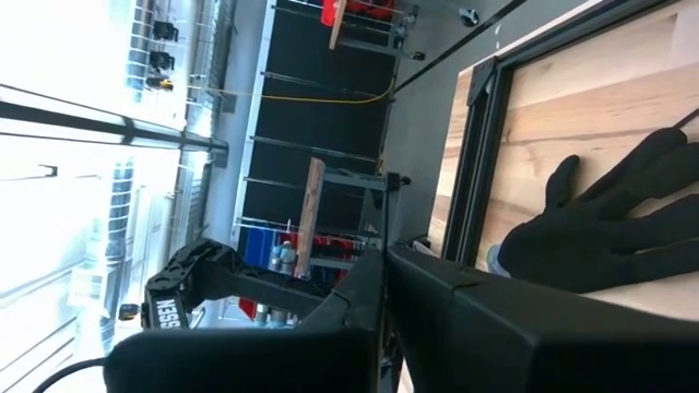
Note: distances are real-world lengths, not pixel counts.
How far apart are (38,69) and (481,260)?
3220 mm

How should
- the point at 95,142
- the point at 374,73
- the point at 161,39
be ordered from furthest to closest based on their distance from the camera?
the point at 374,73 → the point at 161,39 → the point at 95,142

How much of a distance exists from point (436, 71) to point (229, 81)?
8.836 ft

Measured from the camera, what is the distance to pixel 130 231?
3592 mm

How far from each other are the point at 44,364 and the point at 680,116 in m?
4.486

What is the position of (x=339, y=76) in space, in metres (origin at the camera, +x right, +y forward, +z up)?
(-0.147, 4.351, 1.505)

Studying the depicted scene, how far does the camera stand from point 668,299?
237mm

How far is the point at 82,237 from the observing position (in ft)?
11.016

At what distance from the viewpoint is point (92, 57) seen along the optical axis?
288.8cm

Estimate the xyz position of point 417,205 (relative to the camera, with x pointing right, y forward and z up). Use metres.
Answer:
(0.572, 3.030, -0.059)

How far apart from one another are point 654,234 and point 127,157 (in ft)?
12.969

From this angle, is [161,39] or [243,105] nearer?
[161,39]

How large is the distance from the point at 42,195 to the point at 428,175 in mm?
3137

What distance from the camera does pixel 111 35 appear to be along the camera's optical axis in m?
3.058

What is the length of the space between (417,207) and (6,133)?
257.7 centimetres

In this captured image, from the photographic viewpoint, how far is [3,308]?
2.678m

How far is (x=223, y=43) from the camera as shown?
4380mm

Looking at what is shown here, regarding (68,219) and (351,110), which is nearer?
(68,219)

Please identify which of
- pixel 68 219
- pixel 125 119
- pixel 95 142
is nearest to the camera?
pixel 95 142

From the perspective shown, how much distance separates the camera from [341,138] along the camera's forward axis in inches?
174.50

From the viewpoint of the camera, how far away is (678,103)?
0.824 feet

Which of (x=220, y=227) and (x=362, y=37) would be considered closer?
(x=362, y=37)

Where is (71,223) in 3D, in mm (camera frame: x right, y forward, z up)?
(-2557, 3196, -223)
